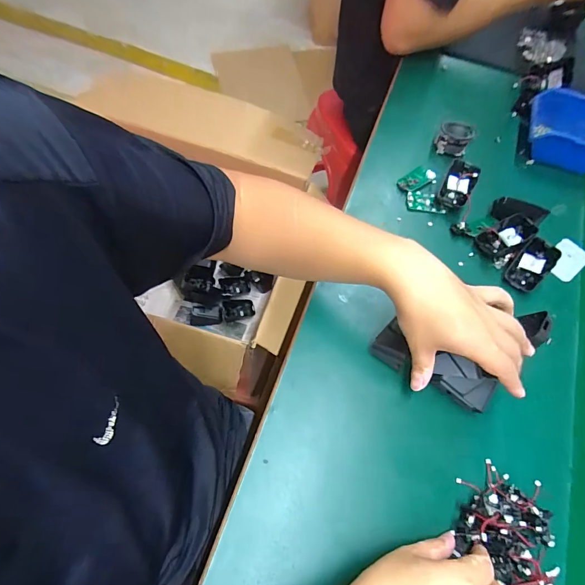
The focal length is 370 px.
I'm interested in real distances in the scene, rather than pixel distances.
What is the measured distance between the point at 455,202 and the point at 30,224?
1.678ft

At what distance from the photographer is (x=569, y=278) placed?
20.01 inches

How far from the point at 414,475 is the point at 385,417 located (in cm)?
6.6

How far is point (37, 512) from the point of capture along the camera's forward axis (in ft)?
0.745

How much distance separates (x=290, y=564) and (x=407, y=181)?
0.512 metres

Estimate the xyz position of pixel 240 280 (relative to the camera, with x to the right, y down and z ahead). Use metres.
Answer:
(-0.114, -0.022, 0.833)

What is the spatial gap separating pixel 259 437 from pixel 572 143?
23.69 inches

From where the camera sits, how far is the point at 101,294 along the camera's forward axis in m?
0.265

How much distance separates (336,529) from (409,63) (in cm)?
75.1

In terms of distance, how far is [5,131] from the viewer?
7.63 inches

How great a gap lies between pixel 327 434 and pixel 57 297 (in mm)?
287

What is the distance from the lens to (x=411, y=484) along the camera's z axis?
37.1 cm

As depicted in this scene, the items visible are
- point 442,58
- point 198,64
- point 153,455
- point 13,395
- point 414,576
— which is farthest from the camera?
point 198,64

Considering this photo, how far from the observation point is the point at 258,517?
0.349 m

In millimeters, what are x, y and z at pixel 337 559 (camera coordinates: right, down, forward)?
(43, 258, 328)

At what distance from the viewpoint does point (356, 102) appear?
90.4cm

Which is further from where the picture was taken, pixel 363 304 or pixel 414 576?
pixel 363 304

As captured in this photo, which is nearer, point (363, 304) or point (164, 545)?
point (164, 545)

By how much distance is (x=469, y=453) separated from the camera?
39.6 centimetres

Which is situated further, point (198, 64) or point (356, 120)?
point (198, 64)

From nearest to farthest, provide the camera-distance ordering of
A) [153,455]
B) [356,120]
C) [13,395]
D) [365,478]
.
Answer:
[13,395] → [153,455] → [365,478] → [356,120]

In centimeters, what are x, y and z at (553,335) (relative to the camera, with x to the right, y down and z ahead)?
(34.0, 5.9, 47.1)

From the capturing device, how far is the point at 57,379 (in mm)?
227
